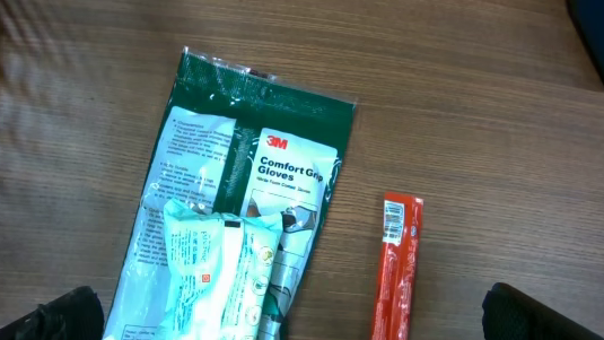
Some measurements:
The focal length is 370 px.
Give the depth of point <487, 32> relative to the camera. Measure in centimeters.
About 33.0 centimeters.
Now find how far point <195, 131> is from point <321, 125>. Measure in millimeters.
About 95 millimeters.
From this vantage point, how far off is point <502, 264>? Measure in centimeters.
About 30.2 centimeters.
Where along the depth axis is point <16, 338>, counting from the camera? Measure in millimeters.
About 65 millimeters.
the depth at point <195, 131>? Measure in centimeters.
About 26.9 centimeters.
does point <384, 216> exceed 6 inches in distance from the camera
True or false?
True.
